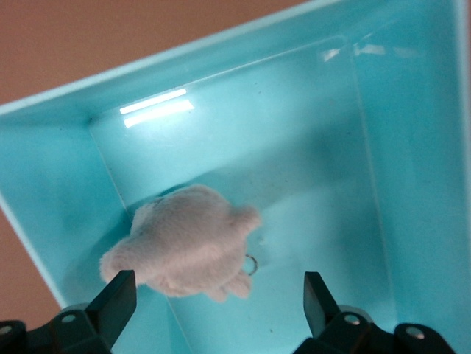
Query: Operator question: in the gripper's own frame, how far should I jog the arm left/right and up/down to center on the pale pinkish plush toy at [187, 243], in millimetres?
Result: 22 millimetres left; 21 millimetres up
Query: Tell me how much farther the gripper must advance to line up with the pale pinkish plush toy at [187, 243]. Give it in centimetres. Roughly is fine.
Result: 2 centimetres
